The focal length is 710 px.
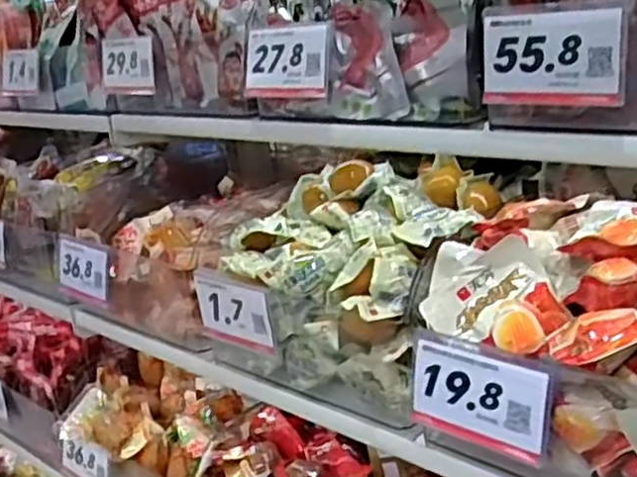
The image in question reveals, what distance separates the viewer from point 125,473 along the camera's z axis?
2.649 ft

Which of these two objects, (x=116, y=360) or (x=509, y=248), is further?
(x=116, y=360)

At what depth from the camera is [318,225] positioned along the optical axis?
2.186ft

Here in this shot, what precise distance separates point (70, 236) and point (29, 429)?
31.9 cm

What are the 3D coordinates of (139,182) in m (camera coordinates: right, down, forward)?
(-0.234, -0.073, 0.921)

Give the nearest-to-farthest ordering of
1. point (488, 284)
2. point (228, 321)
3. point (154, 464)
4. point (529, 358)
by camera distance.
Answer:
point (529, 358), point (488, 284), point (228, 321), point (154, 464)

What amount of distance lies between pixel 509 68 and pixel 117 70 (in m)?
0.47

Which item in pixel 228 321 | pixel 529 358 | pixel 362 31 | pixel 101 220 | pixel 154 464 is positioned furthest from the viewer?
pixel 101 220

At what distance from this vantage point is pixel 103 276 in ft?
2.51

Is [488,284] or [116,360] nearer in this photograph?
[488,284]

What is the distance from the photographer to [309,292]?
58.4cm

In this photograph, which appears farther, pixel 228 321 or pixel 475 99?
pixel 228 321

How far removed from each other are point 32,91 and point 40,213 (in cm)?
17.9

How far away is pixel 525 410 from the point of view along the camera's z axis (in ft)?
1.51

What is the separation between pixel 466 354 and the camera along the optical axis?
486 millimetres

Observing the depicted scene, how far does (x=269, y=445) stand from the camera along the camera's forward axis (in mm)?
705

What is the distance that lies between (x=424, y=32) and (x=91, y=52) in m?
0.48

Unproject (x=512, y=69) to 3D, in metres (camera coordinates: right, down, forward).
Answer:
(0.135, -0.118, 0.503)

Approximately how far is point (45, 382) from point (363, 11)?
2.011 ft

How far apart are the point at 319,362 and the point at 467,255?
161 mm

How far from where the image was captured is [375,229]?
57.5cm

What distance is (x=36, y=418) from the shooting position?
95.1 cm

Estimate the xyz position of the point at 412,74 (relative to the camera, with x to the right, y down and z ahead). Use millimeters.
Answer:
(74, -130, 569)
